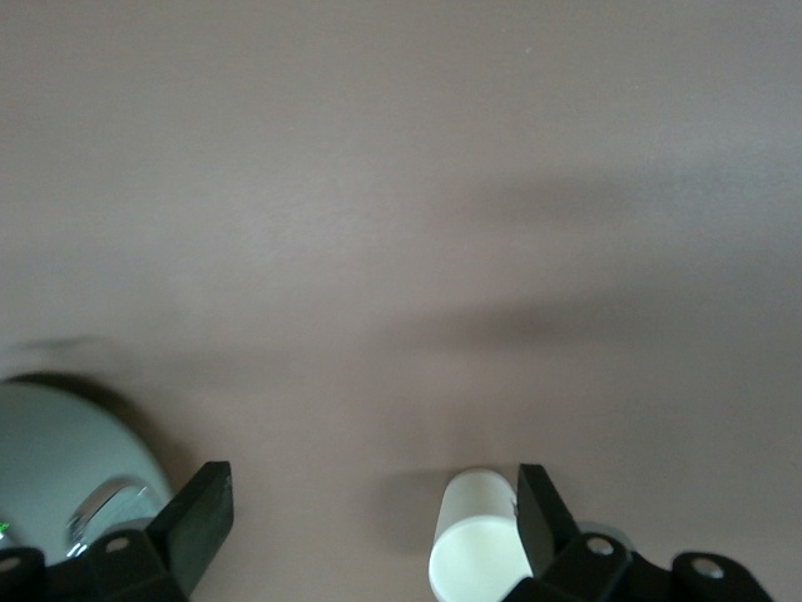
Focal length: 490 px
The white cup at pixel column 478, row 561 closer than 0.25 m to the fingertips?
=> yep
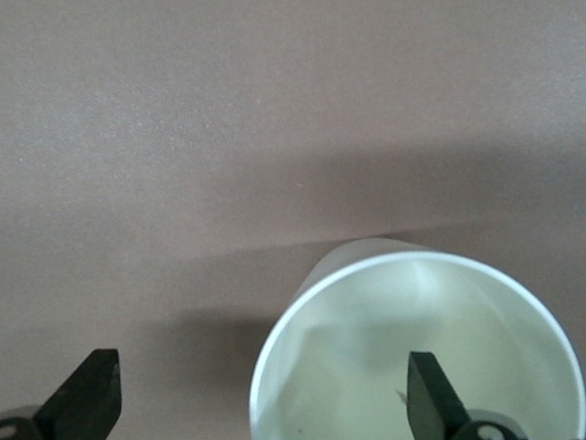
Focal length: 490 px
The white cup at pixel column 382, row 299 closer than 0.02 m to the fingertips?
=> nope
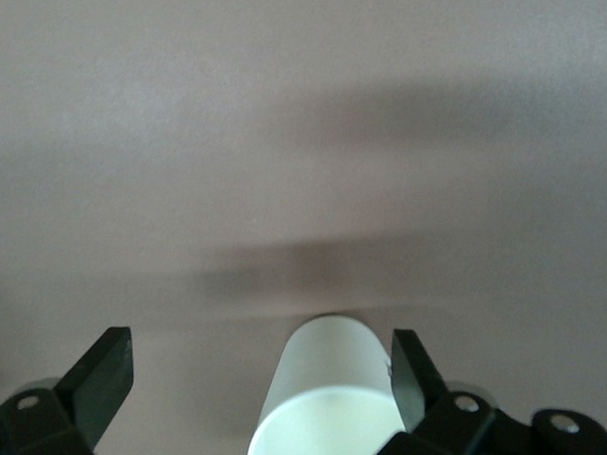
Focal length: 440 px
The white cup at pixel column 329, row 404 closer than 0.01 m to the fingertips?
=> nope
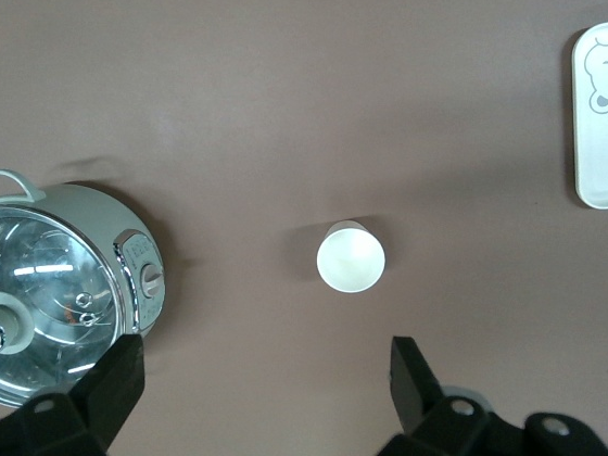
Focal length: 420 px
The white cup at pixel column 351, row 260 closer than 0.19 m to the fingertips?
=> nope
